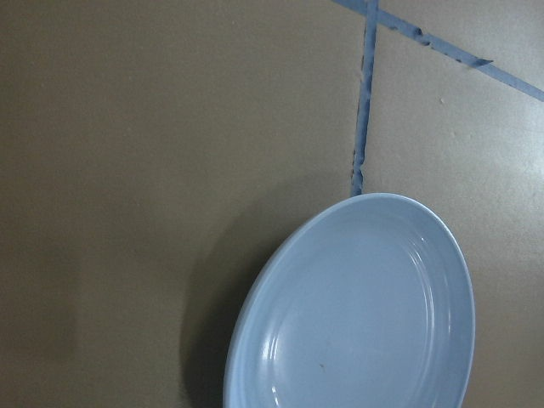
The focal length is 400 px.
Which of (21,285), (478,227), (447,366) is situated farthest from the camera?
(478,227)

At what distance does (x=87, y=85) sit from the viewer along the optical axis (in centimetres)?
17.2

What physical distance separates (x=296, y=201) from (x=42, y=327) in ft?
0.46

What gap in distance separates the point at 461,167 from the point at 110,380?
11.28 inches

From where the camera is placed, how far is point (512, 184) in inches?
14.17

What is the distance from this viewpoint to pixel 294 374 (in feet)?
0.75

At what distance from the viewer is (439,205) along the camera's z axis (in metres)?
0.30

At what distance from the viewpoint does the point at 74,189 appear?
17.1 centimetres

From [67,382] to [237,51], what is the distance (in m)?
0.18

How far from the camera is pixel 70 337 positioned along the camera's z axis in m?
0.17

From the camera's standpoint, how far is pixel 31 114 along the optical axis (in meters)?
0.16

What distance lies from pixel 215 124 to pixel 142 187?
0.05 m

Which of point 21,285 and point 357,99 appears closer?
point 21,285

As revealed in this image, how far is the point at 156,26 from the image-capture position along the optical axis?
0.613ft

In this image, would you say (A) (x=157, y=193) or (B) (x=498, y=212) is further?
(B) (x=498, y=212)

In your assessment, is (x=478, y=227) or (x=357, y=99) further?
(x=478, y=227)

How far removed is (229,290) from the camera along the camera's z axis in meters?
0.21

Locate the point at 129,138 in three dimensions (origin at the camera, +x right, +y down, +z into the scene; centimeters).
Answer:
(-6.6, -3.1, 18.2)

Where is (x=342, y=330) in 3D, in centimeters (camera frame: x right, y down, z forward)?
(4.5, 7.8, 25.0)

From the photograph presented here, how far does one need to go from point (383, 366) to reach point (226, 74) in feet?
0.70

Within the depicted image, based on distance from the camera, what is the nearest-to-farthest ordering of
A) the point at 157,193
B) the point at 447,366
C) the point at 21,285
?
the point at 21,285, the point at 157,193, the point at 447,366

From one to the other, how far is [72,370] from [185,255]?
2.74 inches

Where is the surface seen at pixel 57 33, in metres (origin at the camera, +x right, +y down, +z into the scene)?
(-0.090, -0.073, 0.165)
